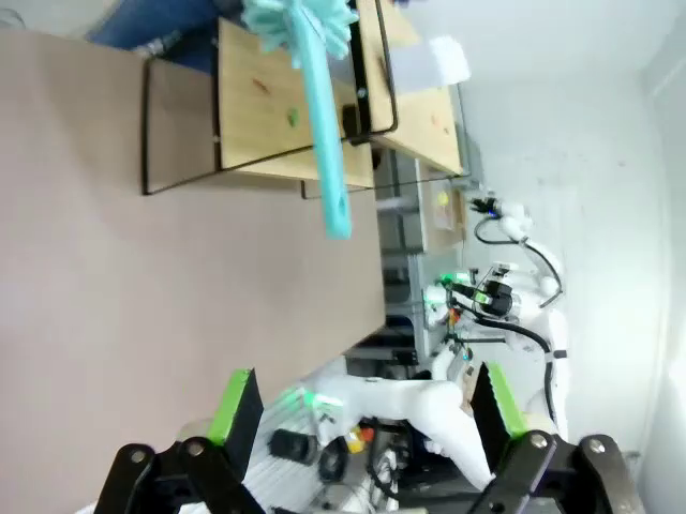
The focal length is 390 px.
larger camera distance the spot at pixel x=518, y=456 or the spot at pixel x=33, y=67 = the spot at pixel x=33, y=67
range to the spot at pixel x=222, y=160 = 40.4 cm
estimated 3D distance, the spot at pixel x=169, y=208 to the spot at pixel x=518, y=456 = 54.4 cm
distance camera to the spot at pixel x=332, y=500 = 104.6 cm
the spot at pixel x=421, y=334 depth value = 209.1 cm
